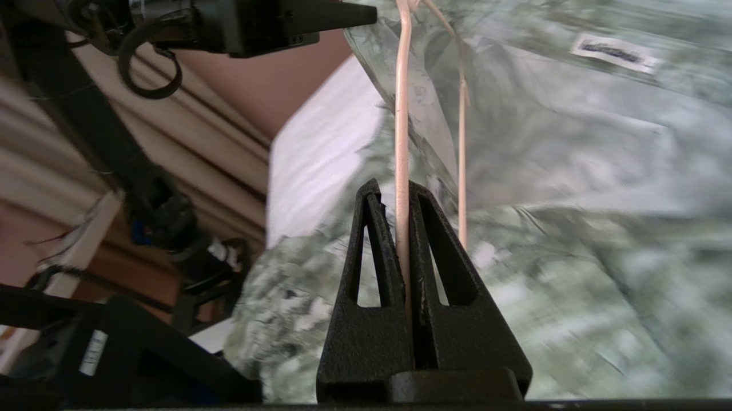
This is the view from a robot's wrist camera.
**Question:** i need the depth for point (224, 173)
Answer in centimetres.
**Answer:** Approx. 149.7 cm.

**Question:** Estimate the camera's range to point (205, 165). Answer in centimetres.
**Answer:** Approx. 144.4 cm.

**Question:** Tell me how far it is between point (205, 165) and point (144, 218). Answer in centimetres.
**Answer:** Approx. 92.8 cm.

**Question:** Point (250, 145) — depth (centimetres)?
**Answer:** Approx. 153.9 cm.

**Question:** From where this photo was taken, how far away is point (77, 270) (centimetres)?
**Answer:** Approx. 105.1 cm.

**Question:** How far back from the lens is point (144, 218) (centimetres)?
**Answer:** Approx. 57.9 cm.

